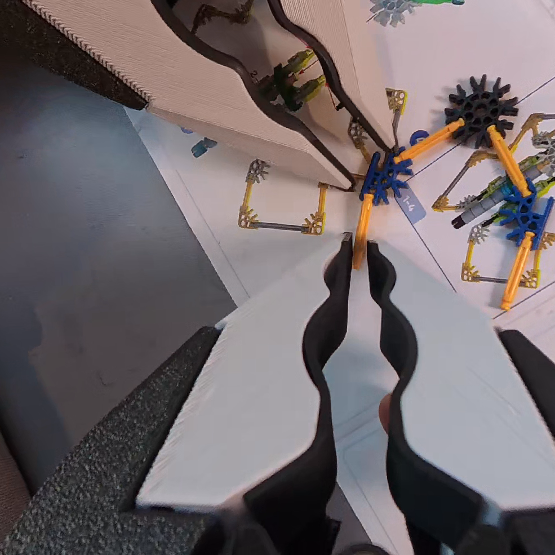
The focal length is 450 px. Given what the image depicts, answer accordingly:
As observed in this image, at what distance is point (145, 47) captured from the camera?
0.123 meters

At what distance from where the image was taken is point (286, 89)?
16.9 centimetres

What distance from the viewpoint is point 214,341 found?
9.7 centimetres

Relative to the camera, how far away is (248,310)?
0.345ft

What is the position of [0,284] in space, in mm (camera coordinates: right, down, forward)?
(-109, 3, 213)

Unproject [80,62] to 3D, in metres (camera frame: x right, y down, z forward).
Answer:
(-0.045, -0.052, 0.125)

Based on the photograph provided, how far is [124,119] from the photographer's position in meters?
0.195

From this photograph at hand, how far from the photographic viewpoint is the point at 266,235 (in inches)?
6.62

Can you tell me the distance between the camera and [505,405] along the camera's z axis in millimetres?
72

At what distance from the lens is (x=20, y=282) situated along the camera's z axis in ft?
0.688

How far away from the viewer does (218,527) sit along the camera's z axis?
0.208 feet

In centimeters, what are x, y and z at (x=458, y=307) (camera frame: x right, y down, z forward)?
(4.2, 0.7, 9.7)
